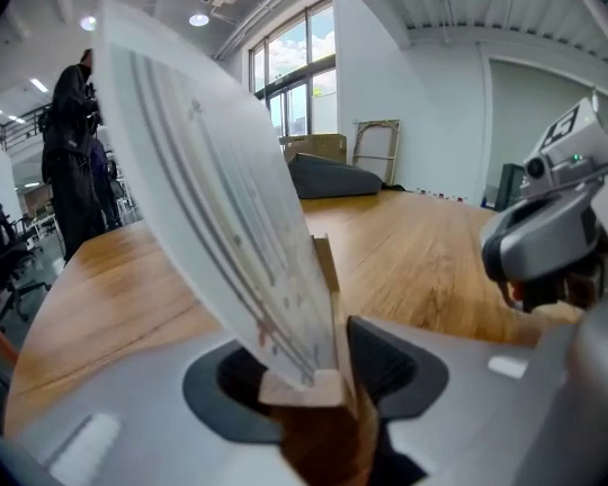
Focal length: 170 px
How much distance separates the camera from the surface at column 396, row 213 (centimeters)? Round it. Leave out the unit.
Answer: 36
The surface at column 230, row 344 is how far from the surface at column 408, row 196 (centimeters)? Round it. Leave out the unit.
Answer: 65
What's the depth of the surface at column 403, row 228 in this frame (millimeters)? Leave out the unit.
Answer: 281
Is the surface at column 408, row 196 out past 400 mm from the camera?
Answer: yes
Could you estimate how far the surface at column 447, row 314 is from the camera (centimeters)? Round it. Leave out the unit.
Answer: 12
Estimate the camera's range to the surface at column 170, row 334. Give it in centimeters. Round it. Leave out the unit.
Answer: 11
